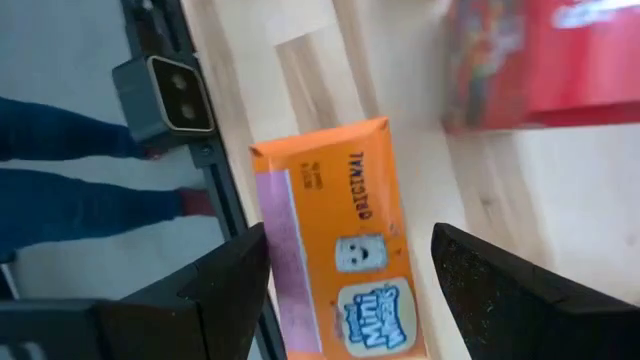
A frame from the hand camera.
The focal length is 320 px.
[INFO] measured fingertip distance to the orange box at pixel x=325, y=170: 3.3 cm
